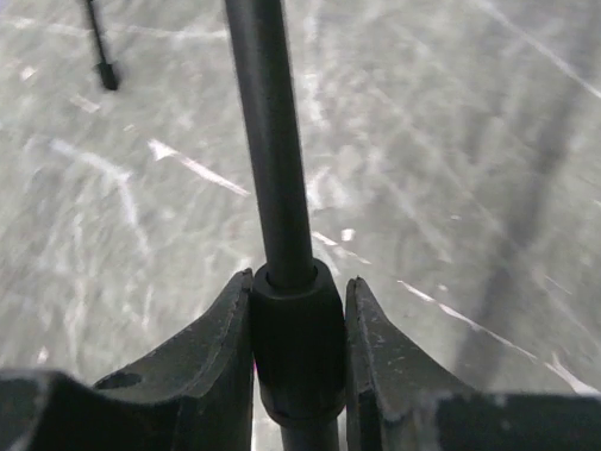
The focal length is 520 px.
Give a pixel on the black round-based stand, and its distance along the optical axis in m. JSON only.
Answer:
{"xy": [262, 113], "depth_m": 0.102}

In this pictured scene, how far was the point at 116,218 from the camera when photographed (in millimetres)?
382

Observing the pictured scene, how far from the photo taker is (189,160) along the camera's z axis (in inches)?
14.10

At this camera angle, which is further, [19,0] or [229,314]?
[19,0]

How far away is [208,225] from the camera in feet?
1.111

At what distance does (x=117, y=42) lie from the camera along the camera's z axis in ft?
1.381

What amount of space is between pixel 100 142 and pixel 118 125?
2.1 centimetres

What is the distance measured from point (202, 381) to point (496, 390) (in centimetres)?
20.1

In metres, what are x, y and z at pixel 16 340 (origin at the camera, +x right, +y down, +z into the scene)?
(-0.221, 0.090, 0.411)

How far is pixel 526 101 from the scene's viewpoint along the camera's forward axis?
25.3 centimetres

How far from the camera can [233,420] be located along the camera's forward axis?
0.089 m

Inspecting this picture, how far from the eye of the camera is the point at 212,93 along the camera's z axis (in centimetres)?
35.9

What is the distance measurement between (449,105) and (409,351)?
212 mm

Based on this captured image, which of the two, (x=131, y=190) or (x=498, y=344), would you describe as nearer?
(x=498, y=344)

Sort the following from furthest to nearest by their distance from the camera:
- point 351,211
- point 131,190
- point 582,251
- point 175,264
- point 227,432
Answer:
point 131,190, point 175,264, point 351,211, point 582,251, point 227,432

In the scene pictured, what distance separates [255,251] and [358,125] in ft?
0.322

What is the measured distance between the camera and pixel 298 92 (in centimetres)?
32.4

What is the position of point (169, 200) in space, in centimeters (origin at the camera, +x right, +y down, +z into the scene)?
(-9.0, -1.7, 36.0)
